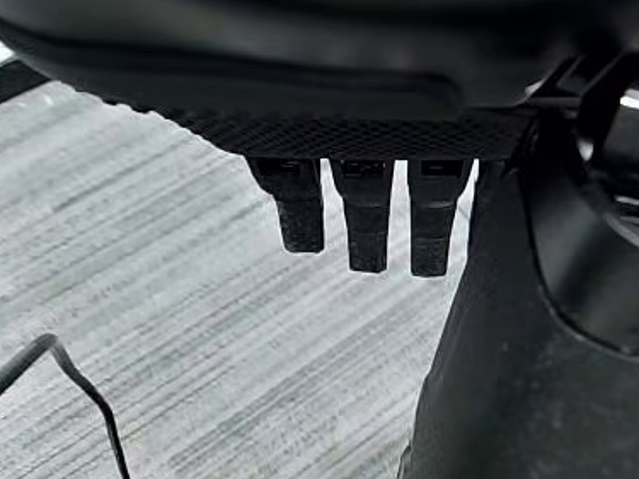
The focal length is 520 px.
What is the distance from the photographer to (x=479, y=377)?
0.061m

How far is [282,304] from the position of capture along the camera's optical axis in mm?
589

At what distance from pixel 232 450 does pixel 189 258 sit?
21.4 cm

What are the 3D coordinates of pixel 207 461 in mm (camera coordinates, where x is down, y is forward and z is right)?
(222, 543, -110)

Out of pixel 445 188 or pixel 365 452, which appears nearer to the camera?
pixel 445 188

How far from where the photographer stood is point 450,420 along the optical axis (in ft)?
0.220

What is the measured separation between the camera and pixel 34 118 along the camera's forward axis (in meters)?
0.690

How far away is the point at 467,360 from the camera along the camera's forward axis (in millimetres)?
64

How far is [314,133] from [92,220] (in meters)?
0.603

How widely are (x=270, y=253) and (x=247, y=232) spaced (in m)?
0.036

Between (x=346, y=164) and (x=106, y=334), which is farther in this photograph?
(x=106, y=334)

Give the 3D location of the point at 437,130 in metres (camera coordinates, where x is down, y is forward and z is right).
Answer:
(-0.019, 0.085, 0.020)

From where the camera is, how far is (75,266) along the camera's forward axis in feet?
2.054

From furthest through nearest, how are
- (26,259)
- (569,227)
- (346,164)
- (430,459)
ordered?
(26,259) → (346,164) → (430,459) → (569,227)

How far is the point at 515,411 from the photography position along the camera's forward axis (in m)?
0.057

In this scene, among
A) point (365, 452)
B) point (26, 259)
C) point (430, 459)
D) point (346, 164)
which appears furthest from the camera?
point (26, 259)

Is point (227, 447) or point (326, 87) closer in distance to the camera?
point (326, 87)

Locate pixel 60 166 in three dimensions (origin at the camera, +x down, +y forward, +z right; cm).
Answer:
(-8.5, 66.7, -29.5)

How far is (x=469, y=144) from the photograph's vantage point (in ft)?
0.287

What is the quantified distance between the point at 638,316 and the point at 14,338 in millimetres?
665

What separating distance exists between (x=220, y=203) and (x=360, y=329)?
0.222 m

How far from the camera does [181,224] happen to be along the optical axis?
631mm
